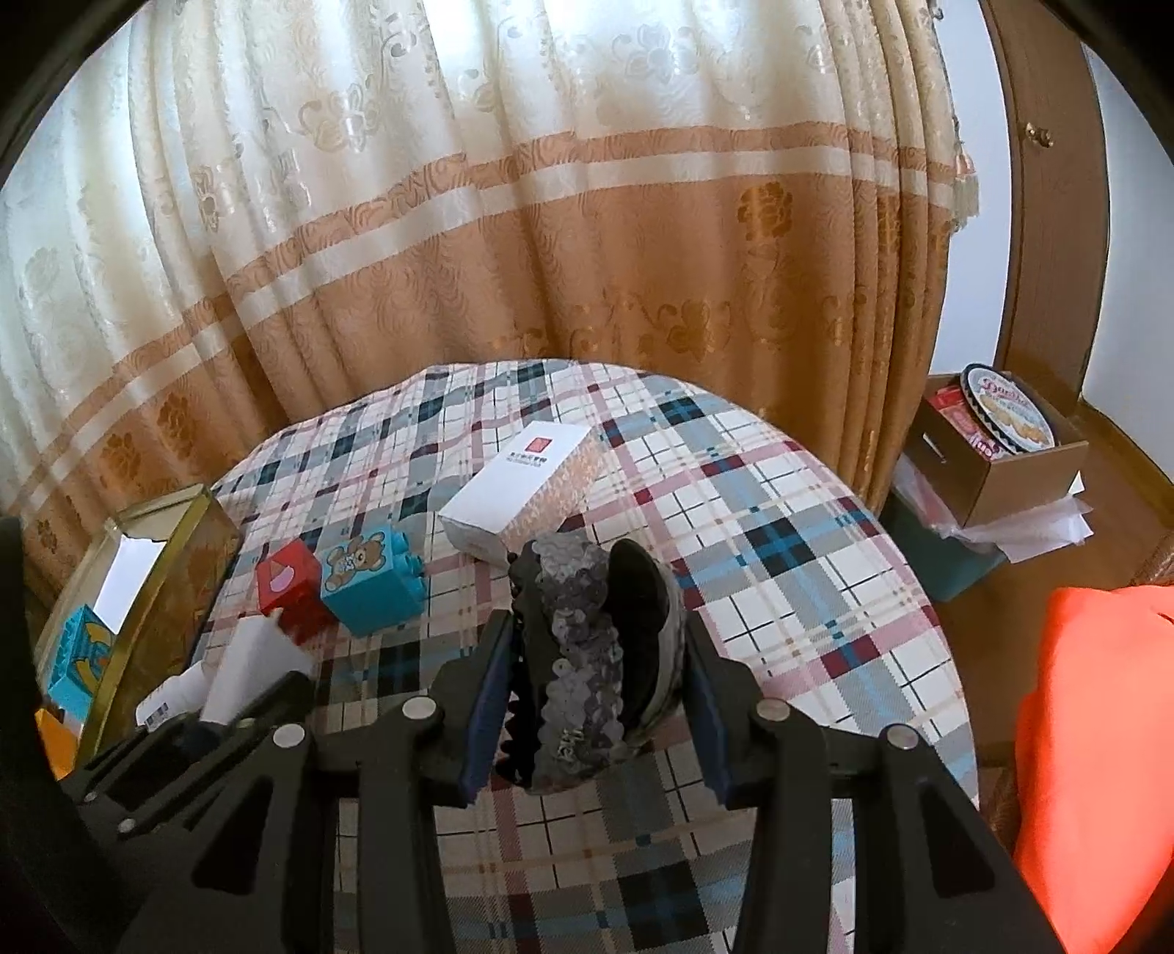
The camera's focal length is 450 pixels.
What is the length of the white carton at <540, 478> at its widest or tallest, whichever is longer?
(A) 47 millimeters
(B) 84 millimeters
(B)
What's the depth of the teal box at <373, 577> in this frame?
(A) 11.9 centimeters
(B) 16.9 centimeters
(B)
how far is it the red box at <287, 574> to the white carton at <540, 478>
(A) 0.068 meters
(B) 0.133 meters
(B)
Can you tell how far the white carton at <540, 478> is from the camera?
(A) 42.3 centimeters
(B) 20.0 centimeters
(B)
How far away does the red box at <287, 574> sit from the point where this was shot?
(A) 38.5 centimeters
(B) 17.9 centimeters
(B)
